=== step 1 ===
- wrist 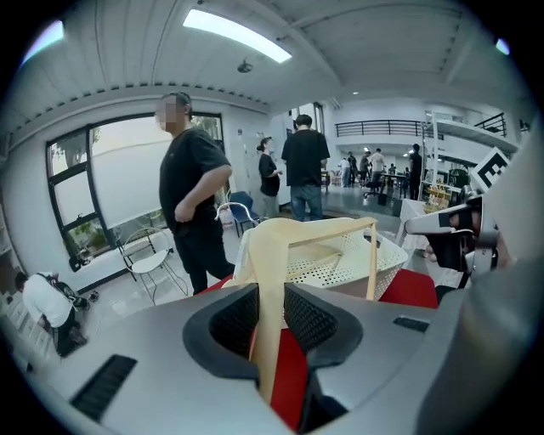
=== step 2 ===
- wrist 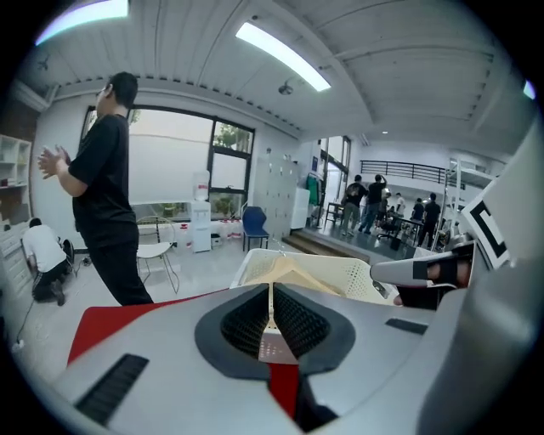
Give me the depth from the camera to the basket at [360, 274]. Around 33 cm
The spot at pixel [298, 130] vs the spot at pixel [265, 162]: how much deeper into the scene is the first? Around 64 cm
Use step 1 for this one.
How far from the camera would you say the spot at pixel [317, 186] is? Around 145 cm
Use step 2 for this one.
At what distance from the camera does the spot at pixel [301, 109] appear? Around 216 cm
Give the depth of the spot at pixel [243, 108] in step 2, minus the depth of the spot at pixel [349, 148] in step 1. -348 cm
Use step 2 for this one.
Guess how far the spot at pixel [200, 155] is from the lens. Around 220 cm
